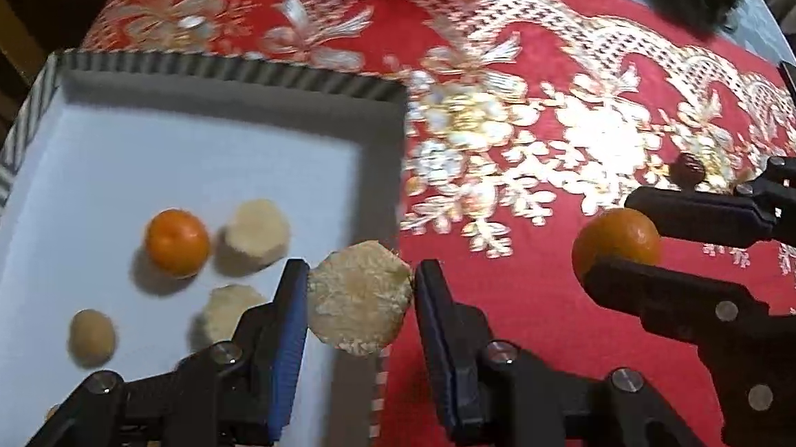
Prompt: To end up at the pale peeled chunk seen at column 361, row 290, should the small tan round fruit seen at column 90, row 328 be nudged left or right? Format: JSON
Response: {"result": "right"}

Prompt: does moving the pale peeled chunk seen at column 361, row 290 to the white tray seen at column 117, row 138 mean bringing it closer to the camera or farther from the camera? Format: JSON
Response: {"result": "farther"}

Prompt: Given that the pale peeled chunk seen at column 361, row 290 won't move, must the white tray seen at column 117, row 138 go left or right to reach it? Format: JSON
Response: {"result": "right"}

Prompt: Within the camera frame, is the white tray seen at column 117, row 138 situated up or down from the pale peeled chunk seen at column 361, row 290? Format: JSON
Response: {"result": "up"}

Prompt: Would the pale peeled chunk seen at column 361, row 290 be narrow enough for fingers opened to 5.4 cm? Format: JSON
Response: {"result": true}

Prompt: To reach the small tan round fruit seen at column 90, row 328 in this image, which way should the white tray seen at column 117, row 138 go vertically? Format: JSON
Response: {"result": "down"}

